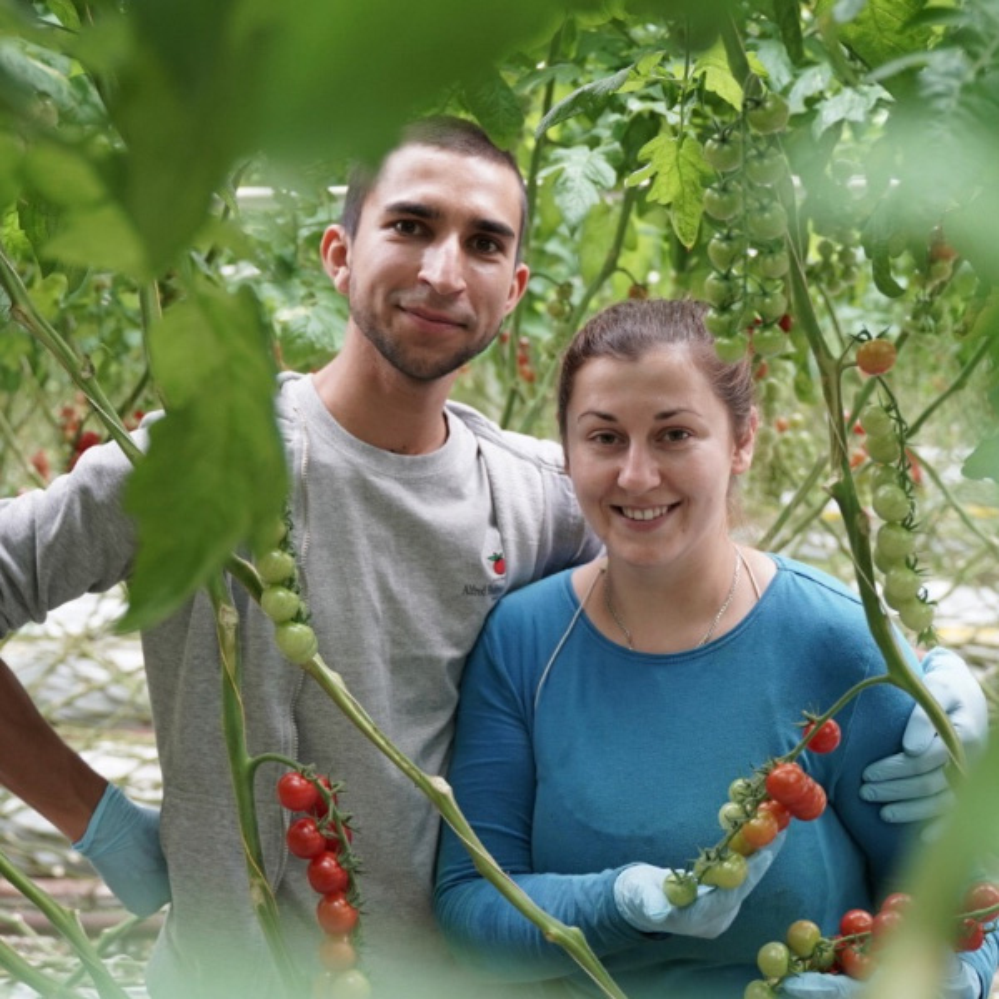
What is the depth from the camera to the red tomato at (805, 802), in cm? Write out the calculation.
Edge pixels: (821, 786), (797, 819)
True size parallel to the image plane ≈ 2.5 cm
Size in pixels = √((821 − 797)² + (819 − 786)²) = 41 px
Focal length ≈ 1350 px
Distance from the camera = focal length × true size ÷ size in pixels = 1350 × 2.5 ÷ 41 = 82.3 cm
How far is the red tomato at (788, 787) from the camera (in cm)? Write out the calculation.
Edge pixels: (797, 763), (776, 801)
True size parallel to the image plane ≈ 2.6 cm
Size in pixels = √((797 − 776)² + (801 − 763)²) = 43 px
Distance from the camera = focal length × true size ÷ size in pixels = 1350 × 2.6 ÷ 43 = 81.6 cm
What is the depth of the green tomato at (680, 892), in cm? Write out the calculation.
Edge pixels: (680, 872), (680, 908)
True size parallel to the image plane ≈ 2.5 cm
Size in pixels = 908 − 872 = 36 px
Distance from the camera = focal length × true size ÷ size in pixels = 1350 × 2.5 ÷ 36 = 93.8 cm
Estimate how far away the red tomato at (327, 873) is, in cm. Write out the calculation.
Edge pixels: (327, 851), (327, 896)
True size parallel to the image plane ≈ 2.6 cm
Size in pixels = 896 − 851 = 45 px
Distance from the camera = focal length × true size ÷ size in pixels = 1350 × 2.6 ÷ 45 = 78.0 cm
